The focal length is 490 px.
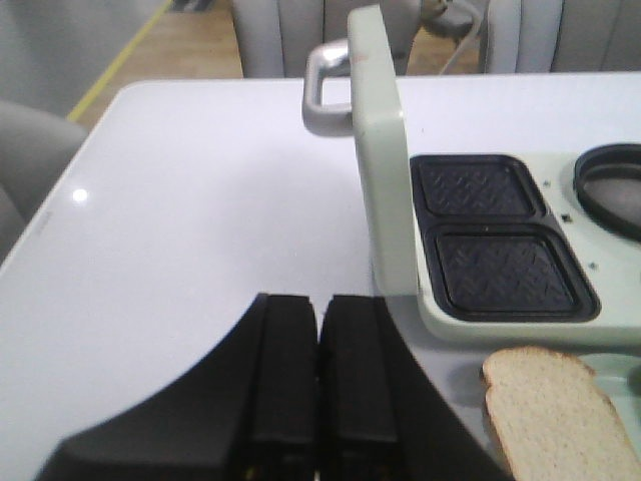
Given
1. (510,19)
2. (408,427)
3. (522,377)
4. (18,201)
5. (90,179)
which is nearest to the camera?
(408,427)

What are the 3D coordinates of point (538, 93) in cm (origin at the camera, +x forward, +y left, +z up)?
(82.0, -35.8, 20.8)

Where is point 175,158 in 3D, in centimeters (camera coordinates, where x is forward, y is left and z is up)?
(69.4, 20.4, 8.6)

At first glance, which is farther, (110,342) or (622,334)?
(110,342)

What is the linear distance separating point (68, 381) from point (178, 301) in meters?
0.117

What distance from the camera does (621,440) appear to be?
0.387 metres

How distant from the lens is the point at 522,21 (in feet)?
3.644

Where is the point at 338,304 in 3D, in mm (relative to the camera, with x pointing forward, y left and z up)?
(111, -4, -19)

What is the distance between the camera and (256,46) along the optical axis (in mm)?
1349

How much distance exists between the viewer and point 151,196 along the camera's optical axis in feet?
2.063

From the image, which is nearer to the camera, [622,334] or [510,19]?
[622,334]

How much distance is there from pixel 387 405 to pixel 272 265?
463 millimetres

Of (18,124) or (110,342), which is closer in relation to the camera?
(110,342)

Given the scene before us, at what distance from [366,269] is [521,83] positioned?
0.521 m

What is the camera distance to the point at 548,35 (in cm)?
114.8

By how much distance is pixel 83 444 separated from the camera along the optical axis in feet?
0.202

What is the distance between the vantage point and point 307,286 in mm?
513

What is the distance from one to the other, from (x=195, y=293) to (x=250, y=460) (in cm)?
45.2

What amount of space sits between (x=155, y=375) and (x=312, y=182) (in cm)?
31.2

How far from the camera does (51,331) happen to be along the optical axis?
476mm

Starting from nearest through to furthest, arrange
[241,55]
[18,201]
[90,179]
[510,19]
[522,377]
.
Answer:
[522,377]
[90,179]
[18,201]
[510,19]
[241,55]

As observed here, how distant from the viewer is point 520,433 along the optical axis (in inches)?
14.93

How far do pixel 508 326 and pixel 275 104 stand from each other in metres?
0.540
